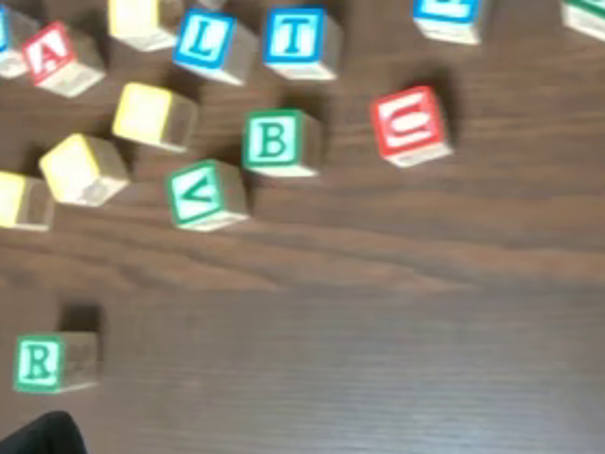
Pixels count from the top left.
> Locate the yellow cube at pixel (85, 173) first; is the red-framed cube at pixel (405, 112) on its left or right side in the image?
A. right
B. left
A
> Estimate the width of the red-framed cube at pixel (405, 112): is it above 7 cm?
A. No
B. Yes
A
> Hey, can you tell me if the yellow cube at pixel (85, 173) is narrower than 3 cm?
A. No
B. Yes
A
